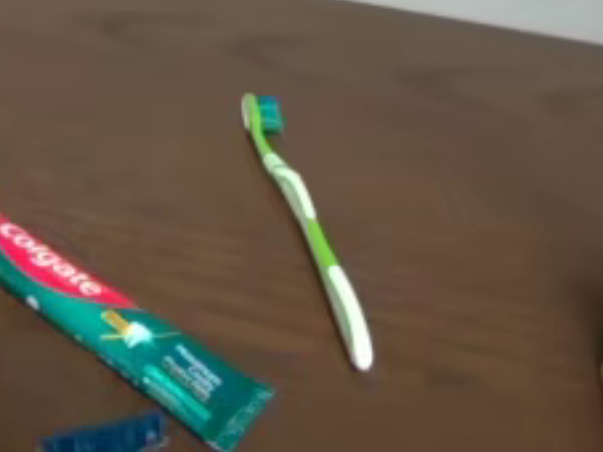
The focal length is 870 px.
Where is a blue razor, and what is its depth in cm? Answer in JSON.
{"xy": [112, 442], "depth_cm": 28.1}
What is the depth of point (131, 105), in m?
0.46
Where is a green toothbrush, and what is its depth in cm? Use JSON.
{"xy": [261, 110], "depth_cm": 45.4}
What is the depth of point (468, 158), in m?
0.47
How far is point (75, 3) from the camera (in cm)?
54.7
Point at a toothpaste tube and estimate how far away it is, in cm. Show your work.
Pixel: (213, 397)
Endpoints: (78, 341), (112, 287)
Span in the image = sqrt((112 - 78)^2 + (341 - 287)^2) = 64 px
Real span ≈ 2.2 cm
Depth = focal length * real span / span in the image = 870 * 2.2 / 64 = 29.9 cm
